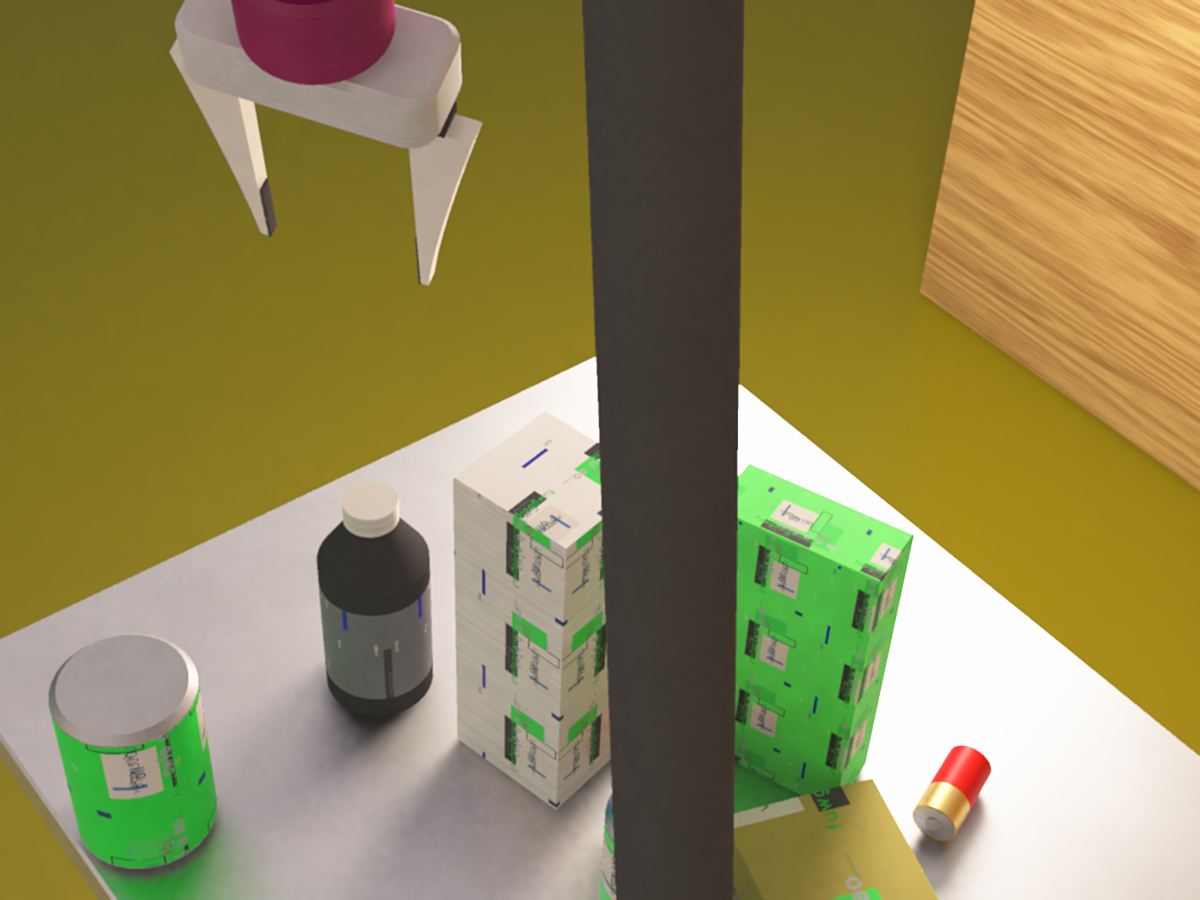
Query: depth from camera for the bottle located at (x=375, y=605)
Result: 103.8 centimeters
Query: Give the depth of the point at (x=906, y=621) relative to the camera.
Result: 117.1 centimeters
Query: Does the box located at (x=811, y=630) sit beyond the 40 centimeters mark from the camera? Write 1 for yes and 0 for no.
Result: 1
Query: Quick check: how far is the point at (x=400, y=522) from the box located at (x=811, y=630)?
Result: 23.0 centimeters
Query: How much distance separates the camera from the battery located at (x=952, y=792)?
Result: 104.5 centimeters
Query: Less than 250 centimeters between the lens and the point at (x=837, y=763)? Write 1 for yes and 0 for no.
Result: 1
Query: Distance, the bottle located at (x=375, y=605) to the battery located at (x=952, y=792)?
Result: 32.8 centimeters
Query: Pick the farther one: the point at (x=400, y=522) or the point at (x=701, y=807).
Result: the point at (x=400, y=522)
